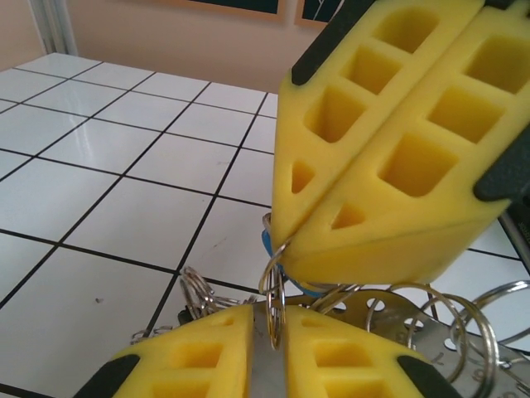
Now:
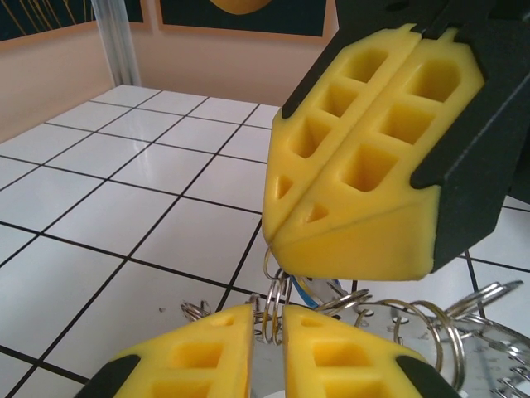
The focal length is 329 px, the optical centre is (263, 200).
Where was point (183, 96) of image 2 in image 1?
[127, 69]
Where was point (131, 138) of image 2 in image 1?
[64, 112]
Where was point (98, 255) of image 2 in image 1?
[22, 241]
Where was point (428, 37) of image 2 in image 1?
moved
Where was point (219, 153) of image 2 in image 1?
[167, 131]
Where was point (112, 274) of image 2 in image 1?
[40, 262]
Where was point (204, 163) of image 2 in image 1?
[149, 141]
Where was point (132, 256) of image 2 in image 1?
[64, 242]
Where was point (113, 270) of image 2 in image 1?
[42, 257]
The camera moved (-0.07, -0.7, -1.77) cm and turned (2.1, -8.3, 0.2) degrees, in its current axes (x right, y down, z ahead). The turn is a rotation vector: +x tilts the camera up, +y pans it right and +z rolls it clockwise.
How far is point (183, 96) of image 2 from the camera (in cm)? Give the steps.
Match in image 1: (127, 69)
Lens distortion: small
Without the rotation = (127, 69) rotated by (-2.1, 8.3, -0.2) degrees = (181, 89)
Disparity in y = 89 - 96 = -7 px, too small to triangulate
Estimated depth: about 61.7 cm
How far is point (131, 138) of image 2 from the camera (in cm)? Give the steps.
Match in image 1: (64, 112)
Lens distortion: small
Without the rotation = (64, 112) rotated by (-2.1, 8.3, -0.2) degrees = (125, 131)
Disparity in y = 131 - 138 = -7 px, too small to triangulate
Estimated depth: about 47.9 cm
